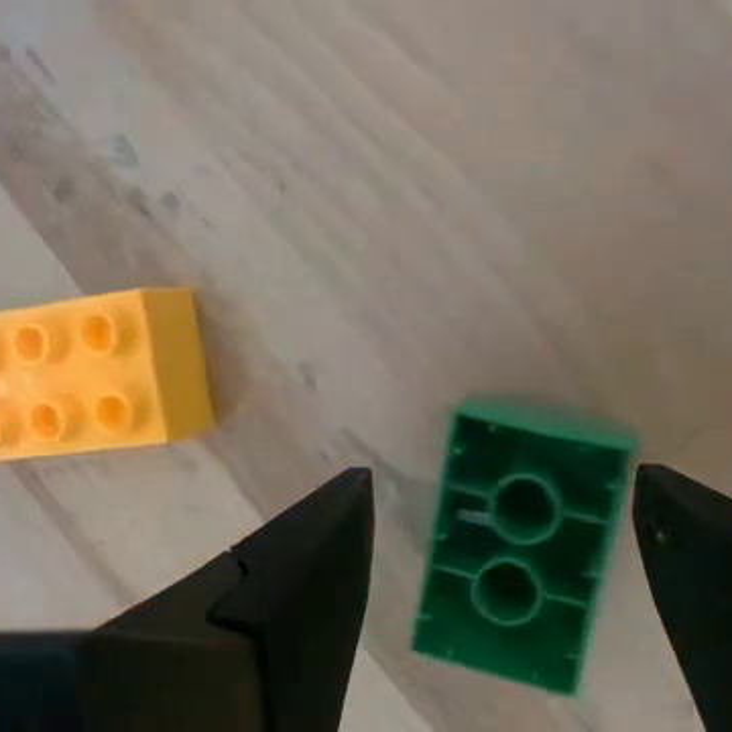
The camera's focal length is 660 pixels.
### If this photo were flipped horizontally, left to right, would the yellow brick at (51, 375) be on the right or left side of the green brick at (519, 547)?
right

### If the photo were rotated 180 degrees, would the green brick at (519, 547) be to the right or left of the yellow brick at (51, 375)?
left

